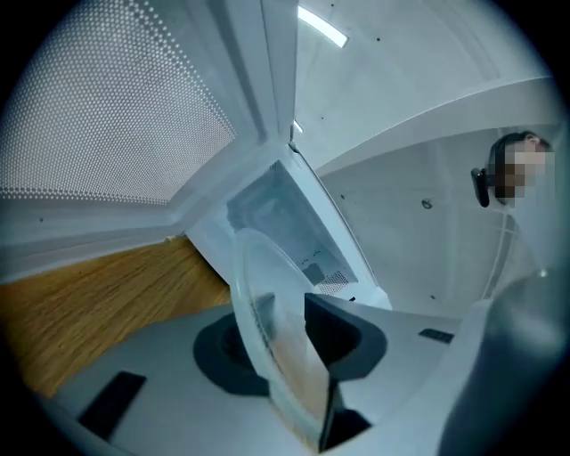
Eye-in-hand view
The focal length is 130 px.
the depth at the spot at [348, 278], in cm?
26.7 cm
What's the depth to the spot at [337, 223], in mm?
213 mm
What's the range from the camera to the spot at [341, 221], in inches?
8.4 in
